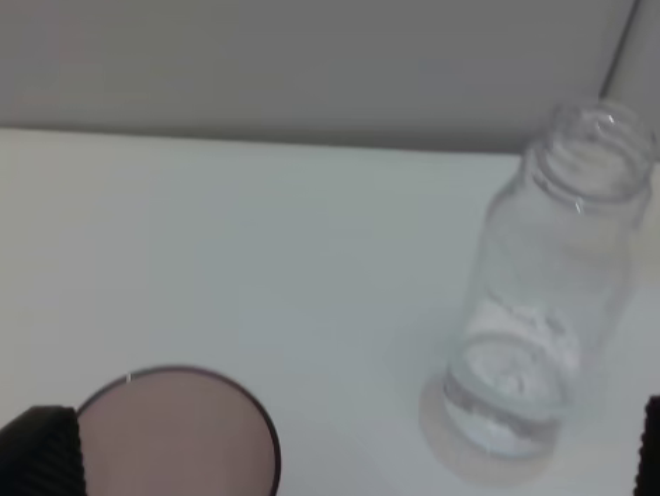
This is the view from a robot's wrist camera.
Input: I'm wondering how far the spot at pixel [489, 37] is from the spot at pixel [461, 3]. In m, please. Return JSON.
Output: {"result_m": 0.032}
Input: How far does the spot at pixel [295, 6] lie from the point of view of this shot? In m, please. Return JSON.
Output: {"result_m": 0.506}
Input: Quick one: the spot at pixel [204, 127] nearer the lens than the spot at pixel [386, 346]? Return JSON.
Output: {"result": false}
